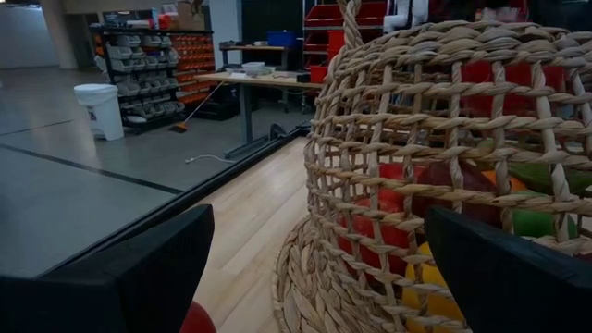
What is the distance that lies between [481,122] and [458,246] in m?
0.108

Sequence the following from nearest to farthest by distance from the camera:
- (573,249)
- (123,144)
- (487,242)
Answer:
(487,242) < (573,249) < (123,144)

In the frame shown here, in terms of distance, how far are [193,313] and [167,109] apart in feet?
14.320

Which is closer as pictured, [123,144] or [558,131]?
[558,131]

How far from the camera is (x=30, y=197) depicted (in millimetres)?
2353

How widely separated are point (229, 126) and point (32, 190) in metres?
2.266

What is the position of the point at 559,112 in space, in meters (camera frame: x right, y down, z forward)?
(0.147, -0.031, 0.167)

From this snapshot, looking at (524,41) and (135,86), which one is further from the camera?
(135,86)

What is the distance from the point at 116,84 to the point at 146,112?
18.72 inches

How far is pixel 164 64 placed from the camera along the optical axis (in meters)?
3.981

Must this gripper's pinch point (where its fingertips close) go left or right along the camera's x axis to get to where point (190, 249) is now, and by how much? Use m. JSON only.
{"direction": "left", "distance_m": 0.041}

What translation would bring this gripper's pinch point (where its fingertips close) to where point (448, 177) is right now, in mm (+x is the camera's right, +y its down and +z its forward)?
(82, -13, 74)

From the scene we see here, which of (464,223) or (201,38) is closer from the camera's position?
(464,223)

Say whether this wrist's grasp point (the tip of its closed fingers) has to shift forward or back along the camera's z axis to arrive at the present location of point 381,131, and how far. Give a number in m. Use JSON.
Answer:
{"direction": "forward", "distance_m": 0.096}

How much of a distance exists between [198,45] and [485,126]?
188.57 inches

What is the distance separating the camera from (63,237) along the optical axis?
6.149 ft

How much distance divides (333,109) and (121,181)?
9.277 ft

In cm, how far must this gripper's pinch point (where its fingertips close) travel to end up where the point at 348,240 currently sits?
13.8

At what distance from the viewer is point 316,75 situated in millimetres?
2302

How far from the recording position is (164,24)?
397.8 cm

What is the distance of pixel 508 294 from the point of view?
2.84 inches

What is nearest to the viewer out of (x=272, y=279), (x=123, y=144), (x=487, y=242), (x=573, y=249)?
(x=487, y=242)

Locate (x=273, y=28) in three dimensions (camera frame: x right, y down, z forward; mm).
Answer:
(-373, -2093, 4473)

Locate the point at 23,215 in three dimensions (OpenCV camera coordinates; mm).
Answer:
(-1949, 342, 2102)

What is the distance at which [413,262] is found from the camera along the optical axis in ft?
0.625

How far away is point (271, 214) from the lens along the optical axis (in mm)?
448

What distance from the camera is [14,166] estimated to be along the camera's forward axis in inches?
113.51
